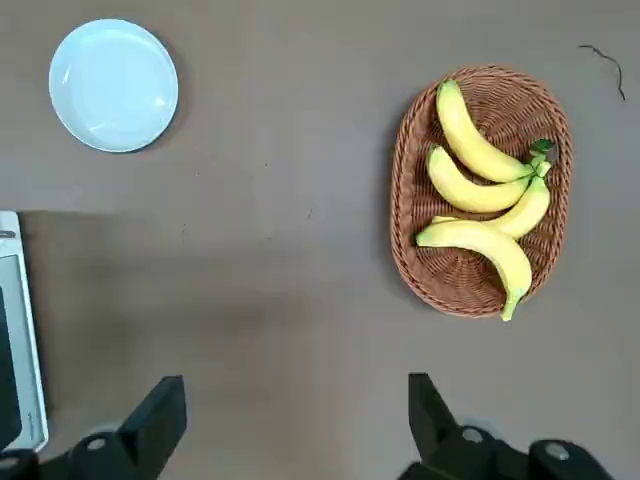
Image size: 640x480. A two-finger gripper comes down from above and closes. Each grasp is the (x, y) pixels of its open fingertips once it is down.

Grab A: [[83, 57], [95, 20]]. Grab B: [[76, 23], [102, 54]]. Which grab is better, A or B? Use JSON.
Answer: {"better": "B", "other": "finger_hits_object"}

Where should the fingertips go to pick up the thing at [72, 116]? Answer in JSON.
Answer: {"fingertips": [[51, 55], [97, 76]]}

